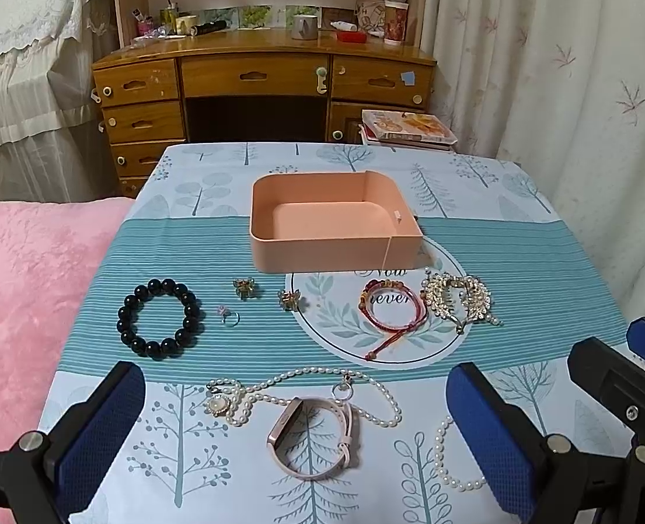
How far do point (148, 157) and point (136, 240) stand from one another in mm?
996

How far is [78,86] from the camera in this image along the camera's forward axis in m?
0.99

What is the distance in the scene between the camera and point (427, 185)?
1.745 ft

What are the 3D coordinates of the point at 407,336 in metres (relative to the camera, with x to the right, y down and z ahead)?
(0.082, 0.071, 0.332)

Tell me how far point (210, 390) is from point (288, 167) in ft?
1.21

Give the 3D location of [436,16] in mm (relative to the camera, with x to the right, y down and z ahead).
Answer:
(423, -861, 1003)

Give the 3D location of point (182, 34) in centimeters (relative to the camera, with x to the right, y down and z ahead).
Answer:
(-56.2, -95.6, 119.7)

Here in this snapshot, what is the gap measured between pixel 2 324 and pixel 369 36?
4.881 ft

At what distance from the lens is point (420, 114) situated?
40.86 inches

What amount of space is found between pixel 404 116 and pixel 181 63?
740mm

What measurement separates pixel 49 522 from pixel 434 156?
26.22 inches

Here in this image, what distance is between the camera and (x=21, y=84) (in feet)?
2.74

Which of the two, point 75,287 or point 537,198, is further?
point 537,198

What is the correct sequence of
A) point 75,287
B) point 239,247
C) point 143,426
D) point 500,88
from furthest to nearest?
1. point 500,88
2. point 75,287
3. point 239,247
4. point 143,426

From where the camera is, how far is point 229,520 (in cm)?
20.3

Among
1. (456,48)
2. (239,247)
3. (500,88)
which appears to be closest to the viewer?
(239,247)

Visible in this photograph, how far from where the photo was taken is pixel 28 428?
0.32m

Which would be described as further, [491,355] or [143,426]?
[491,355]

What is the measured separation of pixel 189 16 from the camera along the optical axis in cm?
117.6

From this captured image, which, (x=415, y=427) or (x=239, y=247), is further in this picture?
(x=239, y=247)

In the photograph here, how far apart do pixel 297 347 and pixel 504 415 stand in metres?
0.25

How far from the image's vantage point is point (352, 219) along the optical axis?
452 mm

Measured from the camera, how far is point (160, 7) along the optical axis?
120.6 cm
